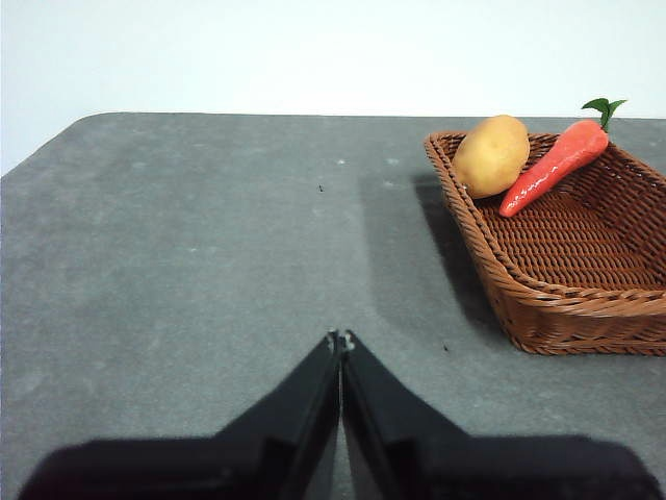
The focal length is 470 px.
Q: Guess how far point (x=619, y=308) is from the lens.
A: About 25.4 cm
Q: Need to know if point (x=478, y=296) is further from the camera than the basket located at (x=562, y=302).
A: Yes
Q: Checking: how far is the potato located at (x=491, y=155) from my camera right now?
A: About 42.6 cm
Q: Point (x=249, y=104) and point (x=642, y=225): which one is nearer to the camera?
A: Point (x=642, y=225)
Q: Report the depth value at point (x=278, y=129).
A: About 68.5 cm
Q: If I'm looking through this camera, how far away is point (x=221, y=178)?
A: About 52.8 cm
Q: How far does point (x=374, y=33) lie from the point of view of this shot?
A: About 69.4 cm
